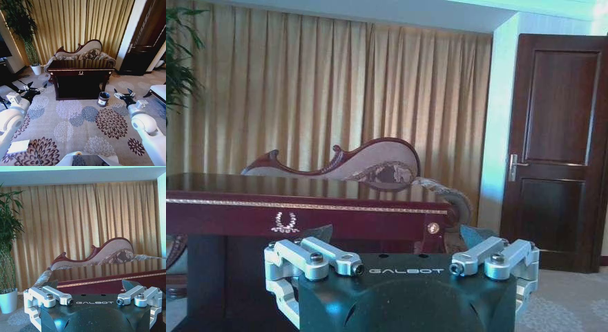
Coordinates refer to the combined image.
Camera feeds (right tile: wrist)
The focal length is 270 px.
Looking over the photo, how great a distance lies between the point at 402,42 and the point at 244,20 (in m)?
1.724

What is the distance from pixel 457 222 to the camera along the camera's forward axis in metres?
1.799

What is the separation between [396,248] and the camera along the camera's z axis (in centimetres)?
138.3

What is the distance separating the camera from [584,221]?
2.332 m

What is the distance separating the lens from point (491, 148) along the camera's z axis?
8.927 feet

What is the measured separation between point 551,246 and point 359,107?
7.602 ft

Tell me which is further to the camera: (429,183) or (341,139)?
(341,139)

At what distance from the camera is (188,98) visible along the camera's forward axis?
283.3 cm

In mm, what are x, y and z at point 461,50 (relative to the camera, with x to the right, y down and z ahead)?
(917, -1389, 3188)

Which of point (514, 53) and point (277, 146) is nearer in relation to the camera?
point (514, 53)

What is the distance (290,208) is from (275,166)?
1665mm

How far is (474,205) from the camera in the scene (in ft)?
10.755

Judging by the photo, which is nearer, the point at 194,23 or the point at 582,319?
the point at 582,319

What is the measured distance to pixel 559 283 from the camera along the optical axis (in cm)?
212.2

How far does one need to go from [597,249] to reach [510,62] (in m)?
1.821

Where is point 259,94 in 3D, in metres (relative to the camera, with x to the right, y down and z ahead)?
(-1.356, -0.794, 2.922)

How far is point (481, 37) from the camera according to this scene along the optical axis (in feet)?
10.521
